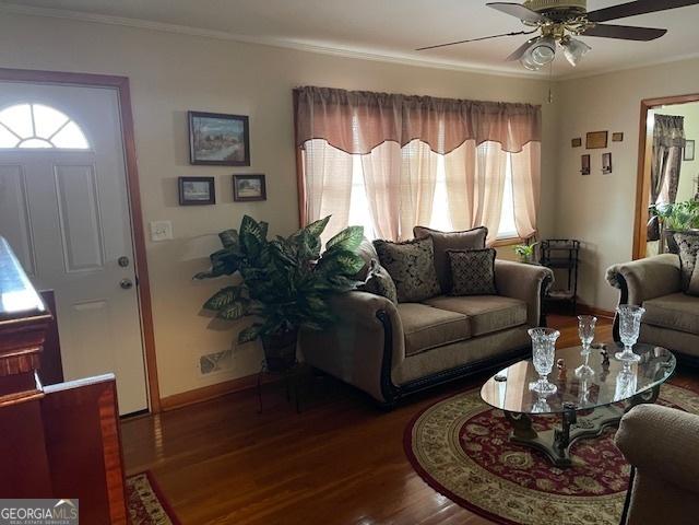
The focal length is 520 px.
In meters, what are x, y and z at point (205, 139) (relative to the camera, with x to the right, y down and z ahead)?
(-0.94, -0.80, 3.38)

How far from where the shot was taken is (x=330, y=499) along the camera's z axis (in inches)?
93.2

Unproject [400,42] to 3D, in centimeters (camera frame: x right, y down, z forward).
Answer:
(37, -159, 374)

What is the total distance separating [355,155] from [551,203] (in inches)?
106

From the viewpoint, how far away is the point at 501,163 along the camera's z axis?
198 inches

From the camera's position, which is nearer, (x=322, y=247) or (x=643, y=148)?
(x=322, y=247)

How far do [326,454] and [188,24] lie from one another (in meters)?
2.66

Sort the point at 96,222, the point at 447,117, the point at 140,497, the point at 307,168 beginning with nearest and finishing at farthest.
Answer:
the point at 140,497, the point at 96,222, the point at 307,168, the point at 447,117

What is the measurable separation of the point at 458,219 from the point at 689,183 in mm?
4145

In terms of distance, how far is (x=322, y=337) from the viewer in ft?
12.0

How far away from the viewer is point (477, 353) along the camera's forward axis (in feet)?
12.1

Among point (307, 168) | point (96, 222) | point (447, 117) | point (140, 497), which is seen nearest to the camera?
point (140, 497)

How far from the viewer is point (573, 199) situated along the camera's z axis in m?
5.53

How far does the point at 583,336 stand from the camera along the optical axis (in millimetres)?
2891

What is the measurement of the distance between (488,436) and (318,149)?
2279 millimetres

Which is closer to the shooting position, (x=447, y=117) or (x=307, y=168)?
(x=307, y=168)

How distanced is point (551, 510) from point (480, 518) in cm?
31

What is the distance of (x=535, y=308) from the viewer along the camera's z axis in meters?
3.95

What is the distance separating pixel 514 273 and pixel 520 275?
52 mm

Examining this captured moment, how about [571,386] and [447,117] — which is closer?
[571,386]

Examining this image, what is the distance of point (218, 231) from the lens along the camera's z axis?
3.51 m

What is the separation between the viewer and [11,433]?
834mm

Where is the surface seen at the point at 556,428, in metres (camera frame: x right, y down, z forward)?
(1.15, 0.92, 2.88)
